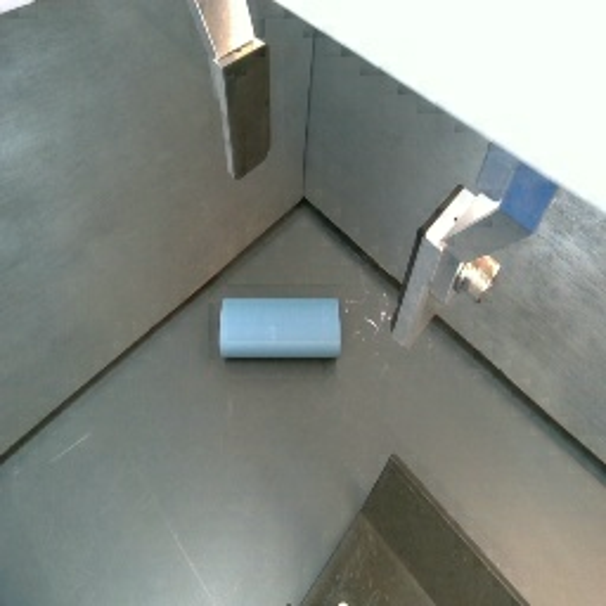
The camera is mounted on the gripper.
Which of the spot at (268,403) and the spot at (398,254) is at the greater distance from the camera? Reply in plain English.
My answer is the spot at (398,254).

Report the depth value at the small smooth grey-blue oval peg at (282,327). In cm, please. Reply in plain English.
30.7 centimeters or so.

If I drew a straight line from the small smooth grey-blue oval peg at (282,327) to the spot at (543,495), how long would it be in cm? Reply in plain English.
Approximately 21.8 centimeters.

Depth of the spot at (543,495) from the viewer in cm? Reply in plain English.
Approximately 27.2 centimeters.

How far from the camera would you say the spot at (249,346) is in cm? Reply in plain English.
The depth is 30.6 centimeters.

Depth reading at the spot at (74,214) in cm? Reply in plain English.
It's 29.3 centimeters away.

